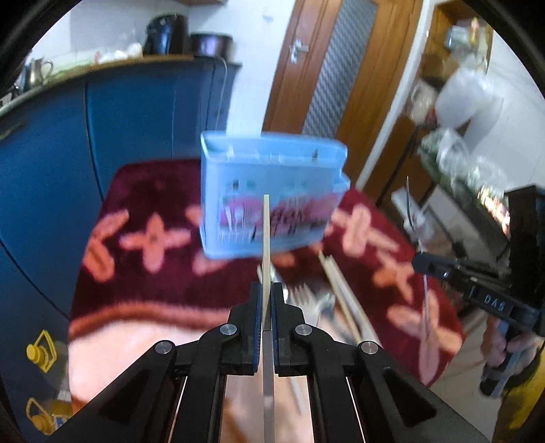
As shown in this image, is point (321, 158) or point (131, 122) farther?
point (131, 122)

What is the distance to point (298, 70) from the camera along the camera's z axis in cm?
112.2

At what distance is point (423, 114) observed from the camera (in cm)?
85.4

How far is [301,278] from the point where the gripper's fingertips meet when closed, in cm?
14.1

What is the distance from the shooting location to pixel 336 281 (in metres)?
0.26

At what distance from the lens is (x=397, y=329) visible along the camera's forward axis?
225mm

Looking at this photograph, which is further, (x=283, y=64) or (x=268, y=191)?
(x=283, y=64)

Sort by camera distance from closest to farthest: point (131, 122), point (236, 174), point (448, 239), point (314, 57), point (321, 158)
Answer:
point (236, 174)
point (321, 158)
point (448, 239)
point (131, 122)
point (314, 57)

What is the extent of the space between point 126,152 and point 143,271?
2.026ft

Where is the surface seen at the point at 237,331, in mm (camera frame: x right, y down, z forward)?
(-13, 40, 80)

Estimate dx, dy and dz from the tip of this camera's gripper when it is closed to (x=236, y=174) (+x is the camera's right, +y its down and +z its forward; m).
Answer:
(-0.030, -0.091, 0.062)

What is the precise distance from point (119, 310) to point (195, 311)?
0.09 meters

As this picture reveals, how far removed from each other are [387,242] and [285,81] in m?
1.37

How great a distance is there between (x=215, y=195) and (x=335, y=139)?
151.4 centimetres

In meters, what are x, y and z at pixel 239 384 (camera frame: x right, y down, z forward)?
(-0.026, 0.138, 0.155)

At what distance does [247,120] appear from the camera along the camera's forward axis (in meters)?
1.48

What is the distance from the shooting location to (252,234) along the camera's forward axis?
0.847ft

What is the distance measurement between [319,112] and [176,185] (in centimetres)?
136.5

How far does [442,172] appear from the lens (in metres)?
0.37

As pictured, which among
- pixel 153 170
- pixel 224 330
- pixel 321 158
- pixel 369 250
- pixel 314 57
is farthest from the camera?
pixel 314 57

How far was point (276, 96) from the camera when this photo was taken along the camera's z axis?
1.28 m

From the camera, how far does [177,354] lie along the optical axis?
0.214 ft

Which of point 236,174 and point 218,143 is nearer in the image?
point 236,174

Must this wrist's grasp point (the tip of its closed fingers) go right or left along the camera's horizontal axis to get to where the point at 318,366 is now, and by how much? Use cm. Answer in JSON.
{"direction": "right", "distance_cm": 1.7}

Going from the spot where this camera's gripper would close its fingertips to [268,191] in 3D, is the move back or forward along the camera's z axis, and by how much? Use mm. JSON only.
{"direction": "forward", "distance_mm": 87}

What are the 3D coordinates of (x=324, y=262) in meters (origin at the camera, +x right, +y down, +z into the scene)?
(0.079, 0.041, 0.285)

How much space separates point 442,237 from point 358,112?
46.26 inches
